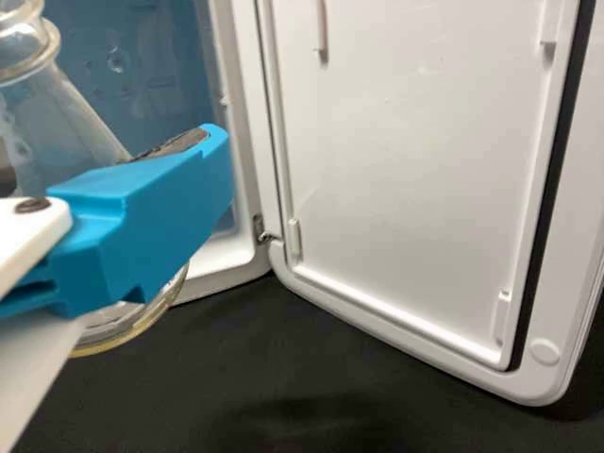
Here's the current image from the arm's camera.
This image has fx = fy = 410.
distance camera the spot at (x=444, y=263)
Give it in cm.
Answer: 27.7 cm
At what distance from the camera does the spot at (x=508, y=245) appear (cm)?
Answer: 24.1 cm
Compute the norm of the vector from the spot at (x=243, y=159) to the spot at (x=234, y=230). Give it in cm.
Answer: 10.3 cm
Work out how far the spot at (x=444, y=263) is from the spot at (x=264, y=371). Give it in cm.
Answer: 16.7 cm
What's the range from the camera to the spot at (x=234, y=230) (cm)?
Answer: 46.0 cm
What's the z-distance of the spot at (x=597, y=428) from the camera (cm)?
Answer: 26.9 cm
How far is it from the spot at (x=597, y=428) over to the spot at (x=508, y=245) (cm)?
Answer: 14.4 cm
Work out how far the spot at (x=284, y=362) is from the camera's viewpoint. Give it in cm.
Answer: 34.3 cm
